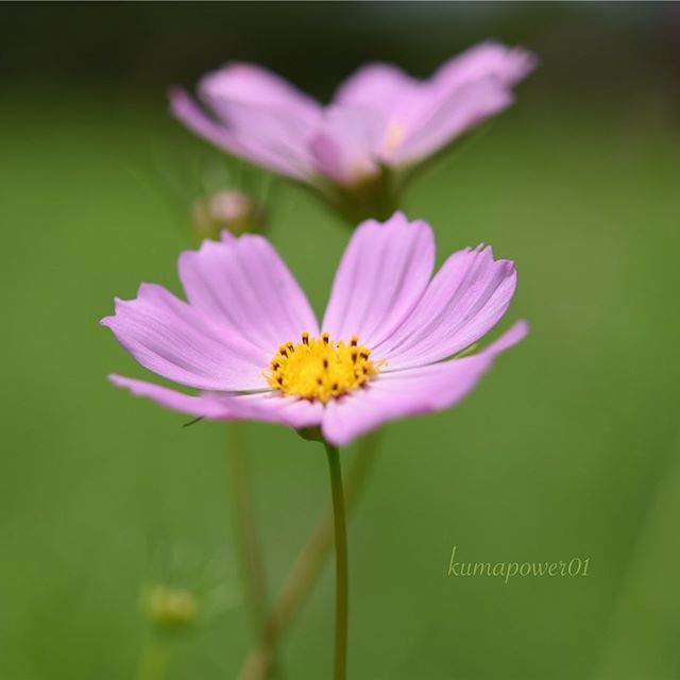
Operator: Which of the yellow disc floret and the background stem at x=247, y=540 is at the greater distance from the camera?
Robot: I think the background stem.
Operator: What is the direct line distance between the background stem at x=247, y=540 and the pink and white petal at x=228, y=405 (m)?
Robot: Somewhere around 0.09 meters.
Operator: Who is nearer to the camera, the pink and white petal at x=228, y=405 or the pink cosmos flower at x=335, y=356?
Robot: The pink and white petal is closest.
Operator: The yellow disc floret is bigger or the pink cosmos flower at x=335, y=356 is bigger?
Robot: The pink cosmos flower is bigger.
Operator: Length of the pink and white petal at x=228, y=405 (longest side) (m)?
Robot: I'd say 0.03 meters.
